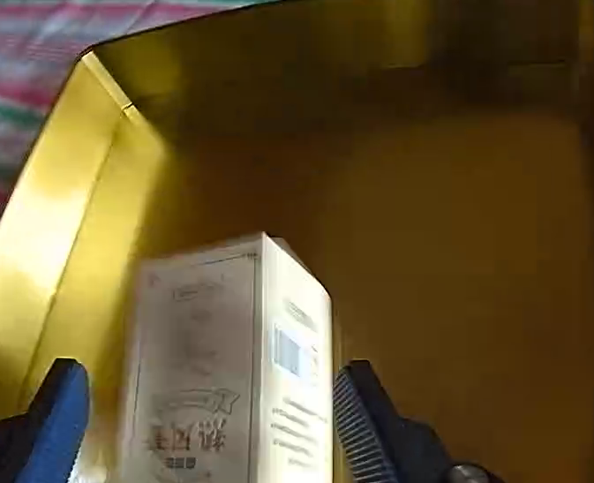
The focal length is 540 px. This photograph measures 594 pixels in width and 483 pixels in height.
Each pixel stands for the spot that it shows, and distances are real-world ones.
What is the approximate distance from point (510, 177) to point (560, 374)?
3.43 inches

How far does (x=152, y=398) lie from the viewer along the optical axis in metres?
0.16

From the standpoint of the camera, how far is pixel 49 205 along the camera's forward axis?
258 mm

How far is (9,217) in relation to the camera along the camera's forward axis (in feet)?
0.76

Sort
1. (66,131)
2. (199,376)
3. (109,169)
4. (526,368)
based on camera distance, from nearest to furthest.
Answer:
(199,376)
(526,368)
(66,131)
(109,169)

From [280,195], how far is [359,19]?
0.304 ft

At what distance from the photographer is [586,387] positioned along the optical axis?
0.579ft

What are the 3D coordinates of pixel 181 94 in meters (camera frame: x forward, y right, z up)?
(0.301, -0.066, 0.085)

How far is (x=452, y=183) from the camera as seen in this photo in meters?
0.23

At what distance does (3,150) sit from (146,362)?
26.3 centimetres

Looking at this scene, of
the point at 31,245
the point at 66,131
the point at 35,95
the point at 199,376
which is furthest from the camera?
the point at 35,95

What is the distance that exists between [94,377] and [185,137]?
138 millimetres

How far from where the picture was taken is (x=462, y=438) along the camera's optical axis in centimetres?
18.2

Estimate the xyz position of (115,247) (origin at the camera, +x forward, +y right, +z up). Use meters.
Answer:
(0.268, -0.093, -0.003)

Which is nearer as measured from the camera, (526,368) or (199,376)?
(199,376)

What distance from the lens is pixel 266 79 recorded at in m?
0.29

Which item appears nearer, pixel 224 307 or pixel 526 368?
pixel 224 307

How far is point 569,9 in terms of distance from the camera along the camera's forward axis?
8.04 inches

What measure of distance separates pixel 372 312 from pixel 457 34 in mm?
134

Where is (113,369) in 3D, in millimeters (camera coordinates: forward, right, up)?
(233, -82, -59)

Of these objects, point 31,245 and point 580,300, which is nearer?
point 580,300

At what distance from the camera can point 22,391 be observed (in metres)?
0.24

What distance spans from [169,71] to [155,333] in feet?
0.58
